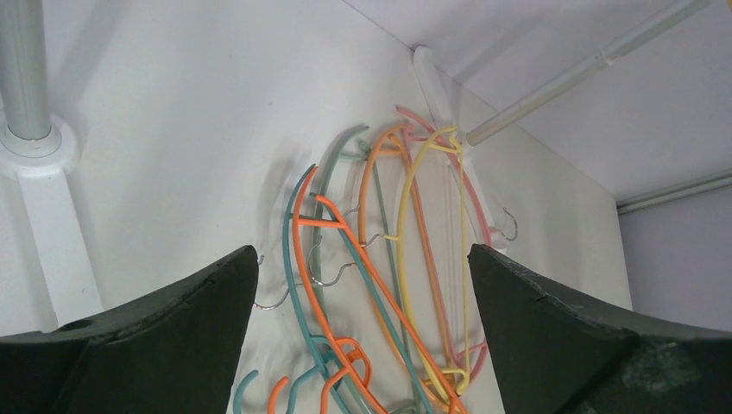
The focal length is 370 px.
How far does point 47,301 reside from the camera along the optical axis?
28.8 cm

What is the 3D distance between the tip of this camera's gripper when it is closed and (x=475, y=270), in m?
0.044

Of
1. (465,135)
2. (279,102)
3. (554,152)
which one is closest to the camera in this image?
(279,102)

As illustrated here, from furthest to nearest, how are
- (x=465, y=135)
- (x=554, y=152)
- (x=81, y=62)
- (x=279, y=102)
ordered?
1. (x=554, y=152)
2. (x=465, y=135)
3. (x=279, y=102)
4. (x=81, y=62)

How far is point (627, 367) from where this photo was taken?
0.196 ft

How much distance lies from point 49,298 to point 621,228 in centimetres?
109.8

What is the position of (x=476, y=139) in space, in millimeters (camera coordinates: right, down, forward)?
(171, -108, 579)

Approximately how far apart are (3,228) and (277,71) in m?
0.322

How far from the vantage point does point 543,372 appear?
0.089 meters

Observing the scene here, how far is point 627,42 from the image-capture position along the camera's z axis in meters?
0.402

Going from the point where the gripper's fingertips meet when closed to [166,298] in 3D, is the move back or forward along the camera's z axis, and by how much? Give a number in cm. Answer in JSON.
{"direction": "back", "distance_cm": 5.8}

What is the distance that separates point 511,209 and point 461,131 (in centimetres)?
17.5

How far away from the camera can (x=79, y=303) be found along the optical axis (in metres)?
0.291

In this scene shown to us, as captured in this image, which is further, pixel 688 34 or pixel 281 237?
pixel 688 34

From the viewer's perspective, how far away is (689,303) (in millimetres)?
773

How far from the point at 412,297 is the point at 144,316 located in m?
0.431

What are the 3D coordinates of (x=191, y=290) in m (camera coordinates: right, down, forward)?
(-0.046, 0.021, 0.097)

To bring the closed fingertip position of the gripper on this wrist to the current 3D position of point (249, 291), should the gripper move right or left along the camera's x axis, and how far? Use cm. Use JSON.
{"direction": "left", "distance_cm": 4.2}

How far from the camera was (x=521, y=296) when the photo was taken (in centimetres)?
10.0

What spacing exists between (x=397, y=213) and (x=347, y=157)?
10.4cm

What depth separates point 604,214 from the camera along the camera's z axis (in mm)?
877

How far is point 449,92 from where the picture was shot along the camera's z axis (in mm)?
677

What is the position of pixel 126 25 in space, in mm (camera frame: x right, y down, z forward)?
(-259, -197, 394)

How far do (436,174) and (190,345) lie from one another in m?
0.525

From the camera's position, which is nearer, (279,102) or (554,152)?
(279,102)

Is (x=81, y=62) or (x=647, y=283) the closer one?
(x=81, y=62)

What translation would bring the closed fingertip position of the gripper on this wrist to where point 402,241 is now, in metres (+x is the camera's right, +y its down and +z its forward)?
(0.048, 0.026, 0.340)
